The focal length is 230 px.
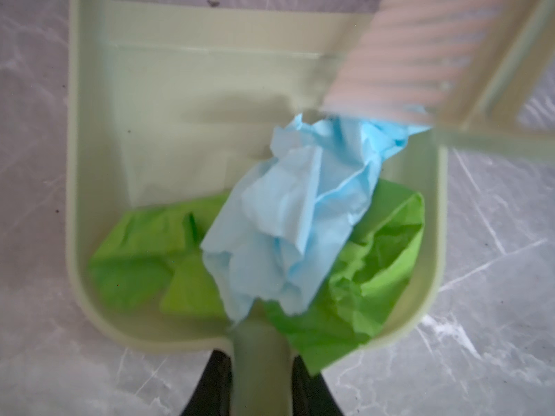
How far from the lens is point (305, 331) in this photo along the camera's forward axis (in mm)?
72

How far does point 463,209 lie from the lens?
0.375 feet

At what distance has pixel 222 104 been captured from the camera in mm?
90

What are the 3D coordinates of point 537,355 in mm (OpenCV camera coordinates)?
(134, 72, 133)

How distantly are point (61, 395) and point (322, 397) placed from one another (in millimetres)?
130

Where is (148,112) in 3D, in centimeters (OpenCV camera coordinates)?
(-5.0, -3.5, 8.7)

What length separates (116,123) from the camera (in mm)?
85

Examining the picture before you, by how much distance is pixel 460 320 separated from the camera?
0.408 ft

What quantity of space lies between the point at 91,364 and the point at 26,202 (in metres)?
0.08

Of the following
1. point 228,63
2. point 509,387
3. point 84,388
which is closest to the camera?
point 228,63

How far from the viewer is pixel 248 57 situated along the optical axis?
0.09 meters

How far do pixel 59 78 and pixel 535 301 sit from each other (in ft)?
0.78

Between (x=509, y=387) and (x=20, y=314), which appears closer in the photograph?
(x=20, y=314)

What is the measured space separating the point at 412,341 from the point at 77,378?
0.17 m

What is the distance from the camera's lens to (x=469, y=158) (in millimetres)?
110

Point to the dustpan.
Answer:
(99,107)

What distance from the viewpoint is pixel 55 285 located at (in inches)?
3.88

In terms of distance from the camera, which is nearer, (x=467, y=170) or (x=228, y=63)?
(x=228, y=63)
